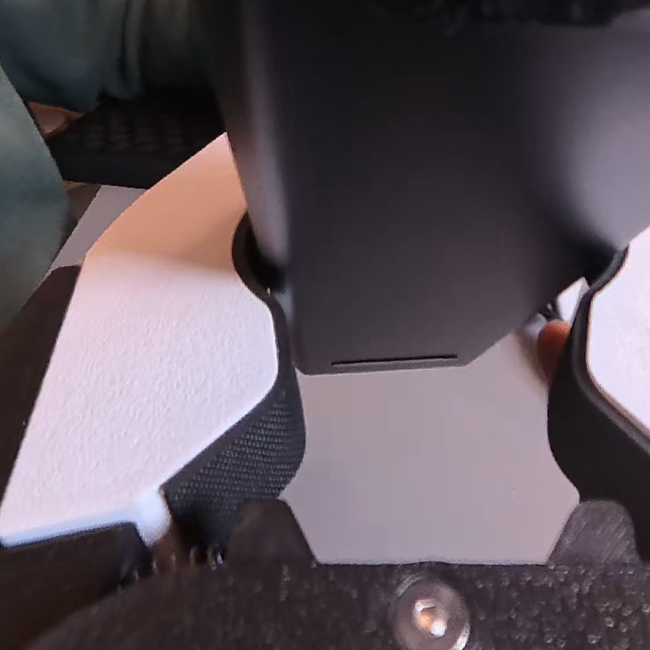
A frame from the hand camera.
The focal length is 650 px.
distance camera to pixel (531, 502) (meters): 0.229
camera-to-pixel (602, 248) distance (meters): 0.083
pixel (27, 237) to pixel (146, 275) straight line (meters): 0.305
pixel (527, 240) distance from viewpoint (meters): 0.080
